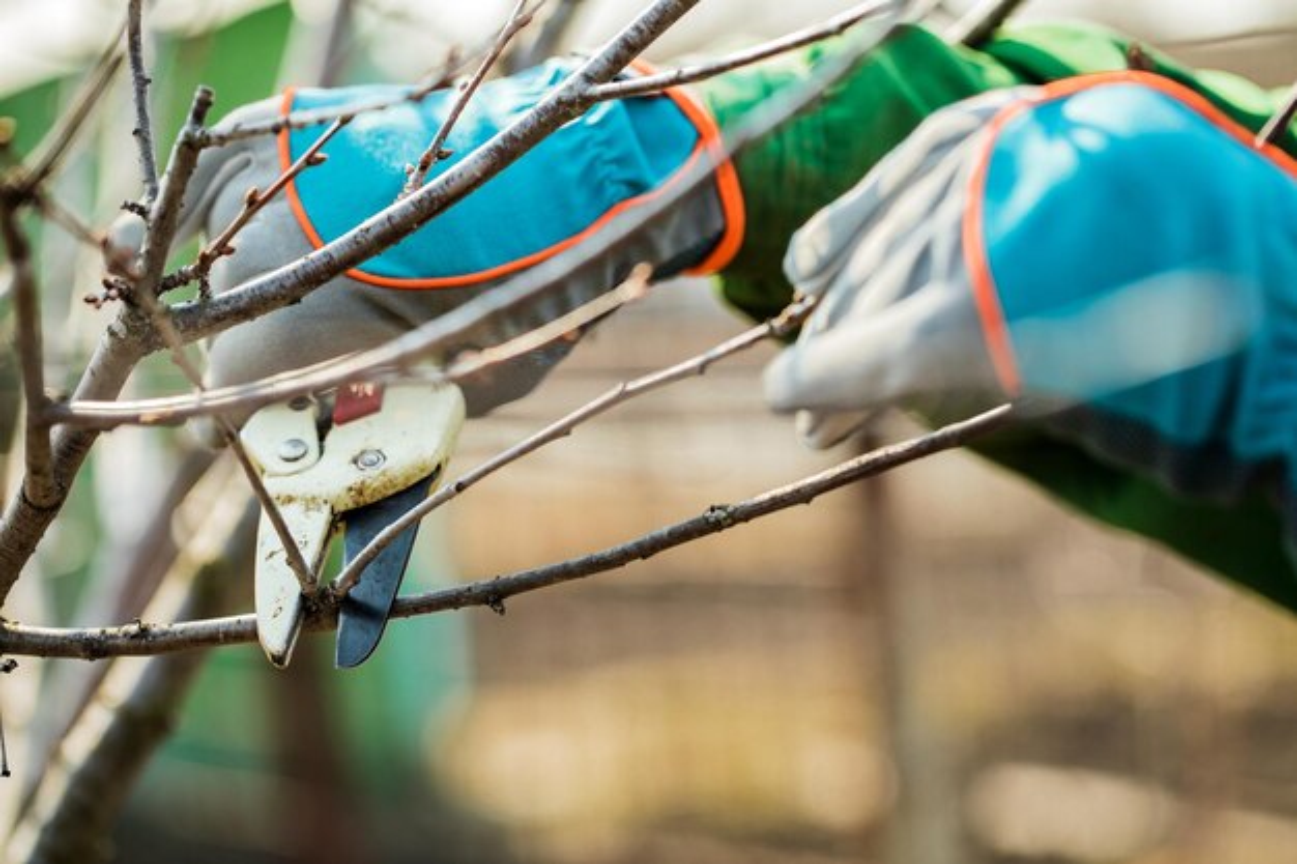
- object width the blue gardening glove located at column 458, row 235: 4 in
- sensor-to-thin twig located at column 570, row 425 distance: 30 in
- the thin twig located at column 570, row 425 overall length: 7 in
